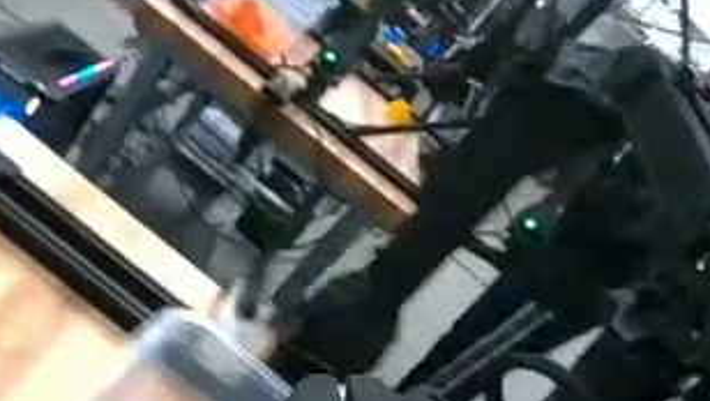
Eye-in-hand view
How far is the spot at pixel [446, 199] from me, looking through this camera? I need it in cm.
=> That's 63.8 cm.
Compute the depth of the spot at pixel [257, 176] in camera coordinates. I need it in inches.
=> Close to 120.2 in.
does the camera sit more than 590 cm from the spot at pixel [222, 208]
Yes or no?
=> No
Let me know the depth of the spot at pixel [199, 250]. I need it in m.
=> Roughly 2.457 m from the viewpoint.
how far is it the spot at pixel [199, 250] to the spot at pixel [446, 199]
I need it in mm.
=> About 1922 mm.
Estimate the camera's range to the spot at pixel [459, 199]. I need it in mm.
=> About 634 mm from the camera.
